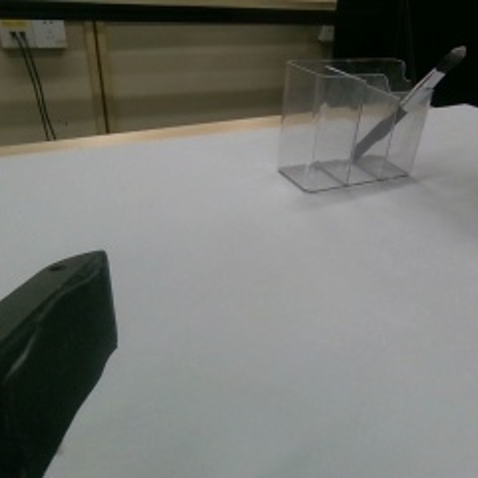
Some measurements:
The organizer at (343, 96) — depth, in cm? 34.4 centimeters.
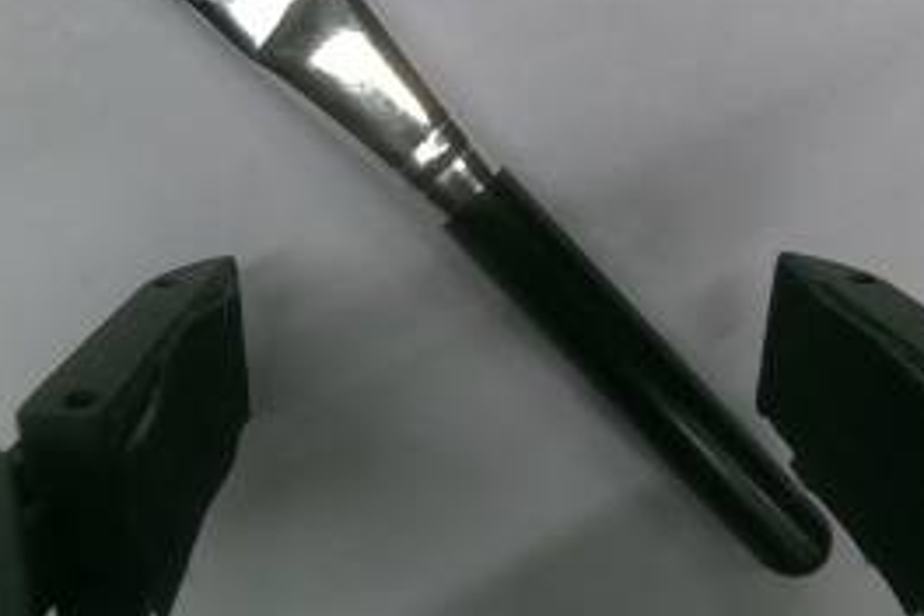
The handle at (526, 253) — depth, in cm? 10.4 centimeters.
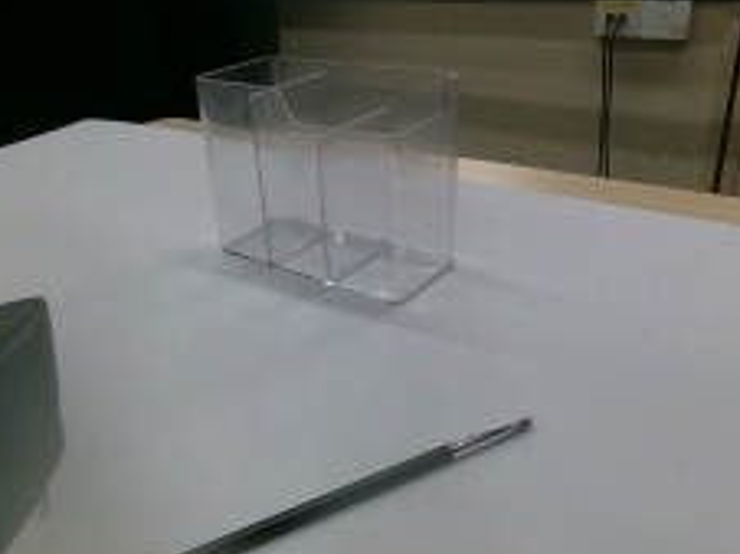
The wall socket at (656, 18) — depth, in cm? 135.0 centimeters.
